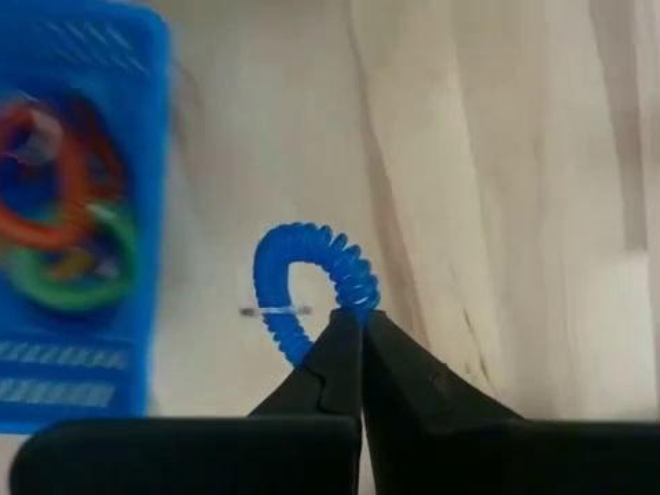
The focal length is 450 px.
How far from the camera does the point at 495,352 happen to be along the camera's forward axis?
0.247 meters

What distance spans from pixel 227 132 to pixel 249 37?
43mm

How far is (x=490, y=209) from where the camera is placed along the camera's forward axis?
0.230m

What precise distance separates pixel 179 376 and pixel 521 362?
0.186m

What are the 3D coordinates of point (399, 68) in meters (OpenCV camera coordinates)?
(0.033, -0.085, 0.211)

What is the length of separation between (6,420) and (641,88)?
323 mm

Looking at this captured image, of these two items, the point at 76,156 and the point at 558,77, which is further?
the point at 558,77

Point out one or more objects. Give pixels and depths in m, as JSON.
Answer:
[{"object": "blue bin", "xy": [25, 222], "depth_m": 0.190}]

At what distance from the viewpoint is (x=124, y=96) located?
19.5 centimetres

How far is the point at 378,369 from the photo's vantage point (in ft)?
0.266

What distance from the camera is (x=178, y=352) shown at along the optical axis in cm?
22.2

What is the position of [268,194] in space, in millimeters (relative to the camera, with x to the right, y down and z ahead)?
(-29, -25, 213)

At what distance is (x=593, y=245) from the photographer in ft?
0.796

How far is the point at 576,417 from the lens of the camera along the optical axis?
0.262 metres

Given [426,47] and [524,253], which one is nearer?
[426,47]

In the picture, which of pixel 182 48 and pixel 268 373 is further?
pixel 268 373

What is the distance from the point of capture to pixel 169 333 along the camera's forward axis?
21.9 cm

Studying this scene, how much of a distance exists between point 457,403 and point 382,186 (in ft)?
0.545
